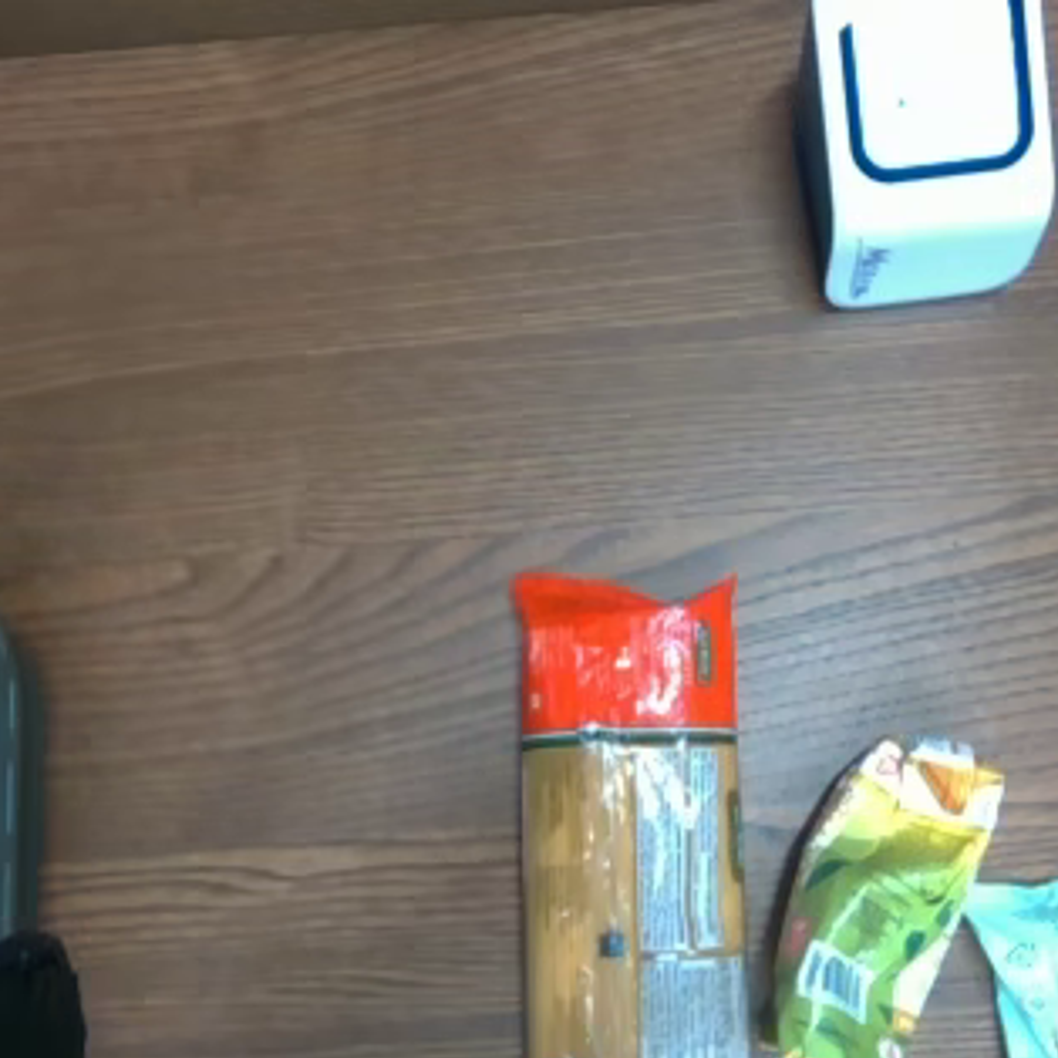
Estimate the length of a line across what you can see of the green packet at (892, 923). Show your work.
Real span ≈ 5.9 cm
Endpoints: (795, 885), (949, 946)
Span in pixels = √((949 − 795)² + (946 − 885)²) = 166 px
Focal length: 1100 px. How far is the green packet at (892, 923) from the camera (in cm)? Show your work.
Depth = focal length × real span / span in pixels = 1100 × 5.9 / 166 = 39.1 cm
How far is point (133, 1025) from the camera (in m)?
0.432
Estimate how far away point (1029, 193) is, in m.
0.429
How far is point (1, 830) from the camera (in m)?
0.402
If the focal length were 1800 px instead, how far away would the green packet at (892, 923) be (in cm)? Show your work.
Depth = focal length × real span / span in pixels = 1800 × 5.9 / 166 = 64.0 cm
